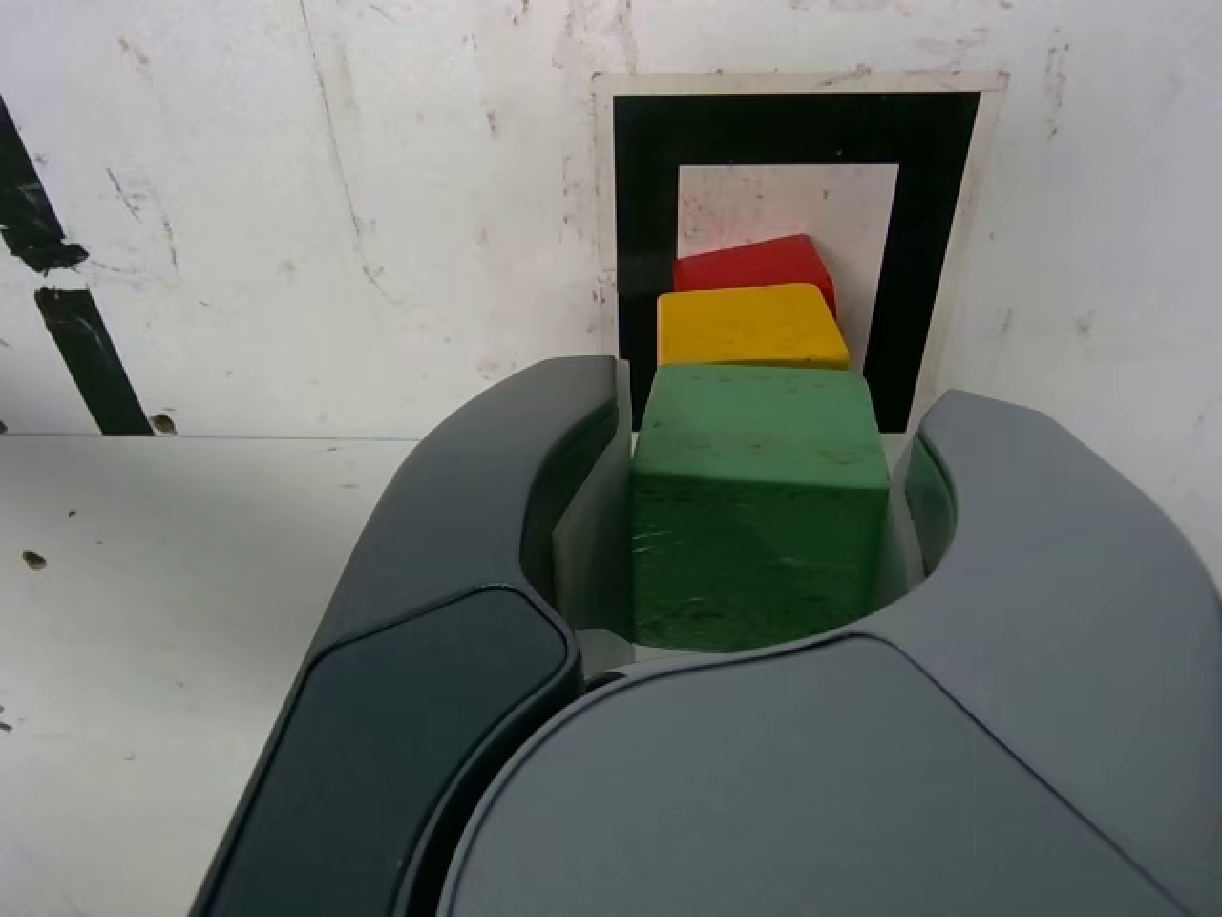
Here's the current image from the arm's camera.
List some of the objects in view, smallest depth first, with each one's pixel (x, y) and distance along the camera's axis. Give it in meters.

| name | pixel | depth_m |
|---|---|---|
| yellow block | [776, 325] | 0.172 |
| red block | [793, 258] | 0.207 |

